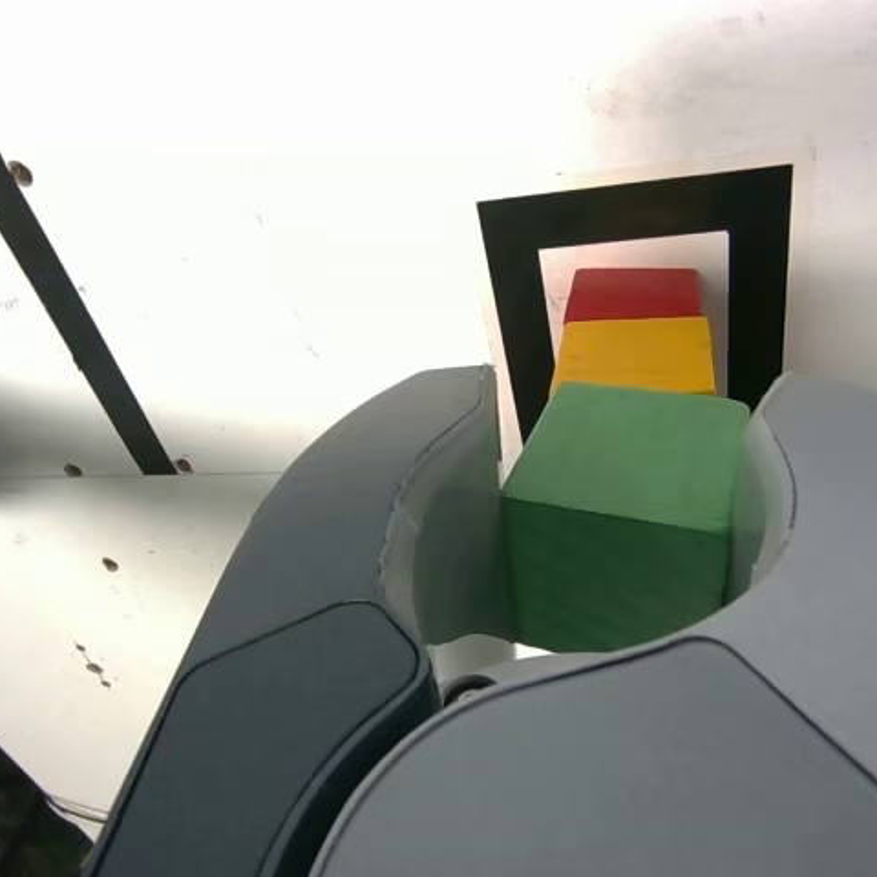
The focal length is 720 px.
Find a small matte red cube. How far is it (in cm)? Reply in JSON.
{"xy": [605, 293], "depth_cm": 22.2}
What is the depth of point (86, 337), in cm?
29.8
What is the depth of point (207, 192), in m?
0.250
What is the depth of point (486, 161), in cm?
22.6
